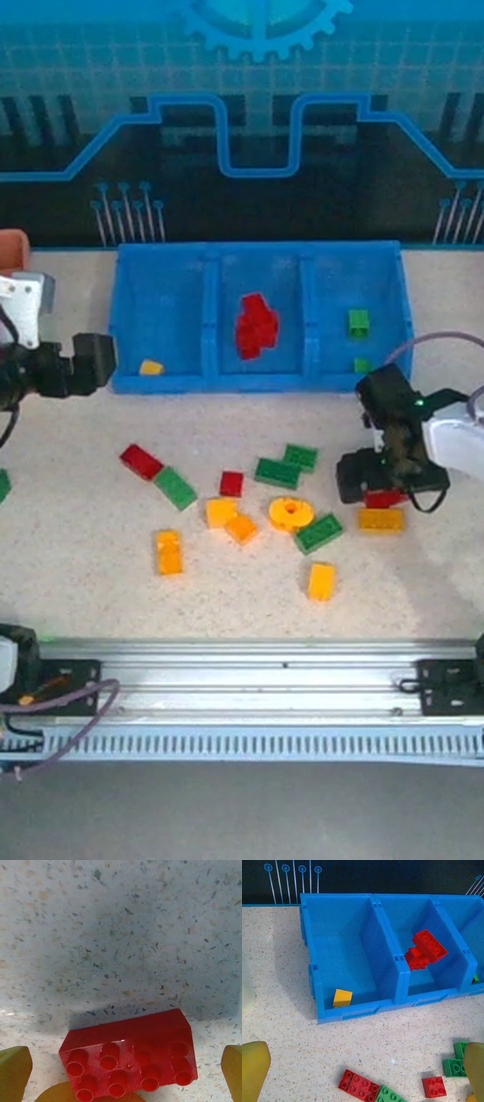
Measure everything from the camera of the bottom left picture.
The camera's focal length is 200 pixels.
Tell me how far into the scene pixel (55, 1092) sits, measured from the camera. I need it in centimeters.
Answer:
Roughly 10.5 centimeters.
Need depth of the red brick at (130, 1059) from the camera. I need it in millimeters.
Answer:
The depth is 94 millimeters.
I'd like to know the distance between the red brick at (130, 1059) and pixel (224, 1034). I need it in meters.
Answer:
About 0.057 meters, straight-line.
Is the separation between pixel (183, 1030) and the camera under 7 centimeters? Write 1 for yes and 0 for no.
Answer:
0
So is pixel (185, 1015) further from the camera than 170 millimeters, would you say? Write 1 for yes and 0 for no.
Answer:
0
